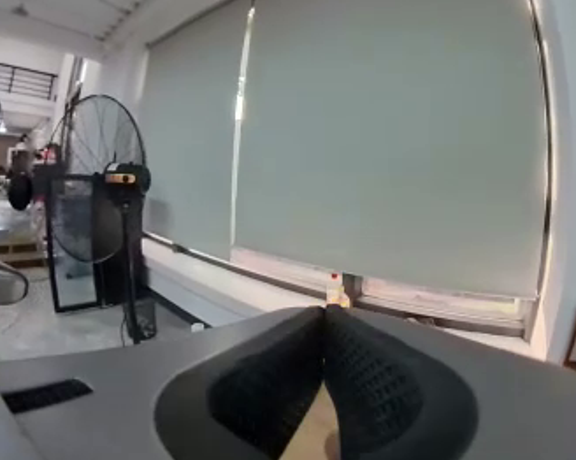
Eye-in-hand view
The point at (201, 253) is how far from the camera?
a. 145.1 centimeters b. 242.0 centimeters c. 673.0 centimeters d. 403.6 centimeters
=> b
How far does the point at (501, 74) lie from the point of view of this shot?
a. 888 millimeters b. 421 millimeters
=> a
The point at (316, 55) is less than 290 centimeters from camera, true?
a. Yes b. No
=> a
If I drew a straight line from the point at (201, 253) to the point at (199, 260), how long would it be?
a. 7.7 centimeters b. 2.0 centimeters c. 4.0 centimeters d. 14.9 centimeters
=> d
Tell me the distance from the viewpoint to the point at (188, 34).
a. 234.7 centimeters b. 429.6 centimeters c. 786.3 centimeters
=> a
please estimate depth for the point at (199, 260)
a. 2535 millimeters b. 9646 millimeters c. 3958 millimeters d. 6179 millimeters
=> a
